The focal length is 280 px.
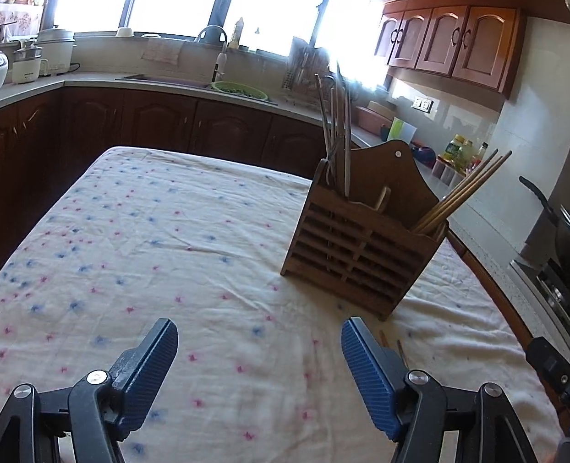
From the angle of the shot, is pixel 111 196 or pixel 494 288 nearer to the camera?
pixel 111 196

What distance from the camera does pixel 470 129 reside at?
1142 millimetres

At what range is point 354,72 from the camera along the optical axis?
1.799 m

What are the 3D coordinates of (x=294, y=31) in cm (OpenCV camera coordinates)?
(10.2, -138.7, 160.5)

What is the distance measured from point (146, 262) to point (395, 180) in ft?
0.941

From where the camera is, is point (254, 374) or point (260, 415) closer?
point (260, 415)

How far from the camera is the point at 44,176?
3.210 feet

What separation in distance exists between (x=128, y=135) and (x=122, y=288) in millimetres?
1207

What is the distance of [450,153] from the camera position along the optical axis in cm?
119.7

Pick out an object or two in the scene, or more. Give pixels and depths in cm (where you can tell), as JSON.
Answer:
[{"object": "stove", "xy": [554, 297]}, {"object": "sink", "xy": [178, 81]}, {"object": "cloth-covered table", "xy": [178, 268], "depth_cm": 27.6}, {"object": "slatted wooden utensil holder", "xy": [362, 241], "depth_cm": 28.1}]

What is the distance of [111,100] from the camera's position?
3.385 feet

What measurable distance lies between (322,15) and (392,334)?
2.084m

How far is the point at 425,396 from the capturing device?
0.065 m

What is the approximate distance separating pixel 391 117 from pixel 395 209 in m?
1.617

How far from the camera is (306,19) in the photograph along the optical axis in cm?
157.0

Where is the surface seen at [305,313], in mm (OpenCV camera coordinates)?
(22, 84, 284)

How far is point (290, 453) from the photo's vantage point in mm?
156

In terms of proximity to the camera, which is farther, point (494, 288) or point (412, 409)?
point (494, 288)
